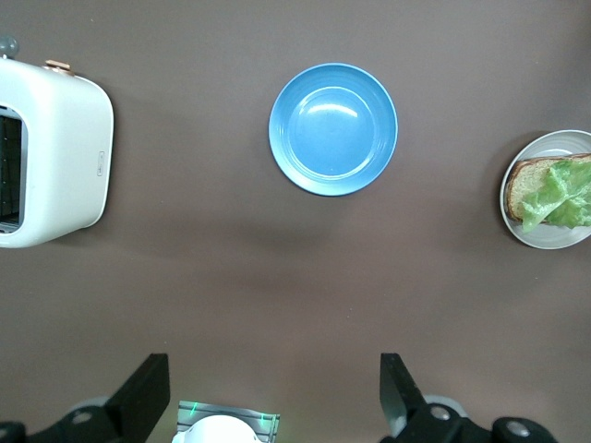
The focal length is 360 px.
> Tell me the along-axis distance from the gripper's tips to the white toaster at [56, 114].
27.2 centimetres
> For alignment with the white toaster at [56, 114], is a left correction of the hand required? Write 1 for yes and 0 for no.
1
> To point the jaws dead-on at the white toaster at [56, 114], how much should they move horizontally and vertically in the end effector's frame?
27.8 centimetres left, then 17.0 centimetres up
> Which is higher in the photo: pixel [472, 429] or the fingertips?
the fingertips
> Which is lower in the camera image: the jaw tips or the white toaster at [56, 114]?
the jaw tips
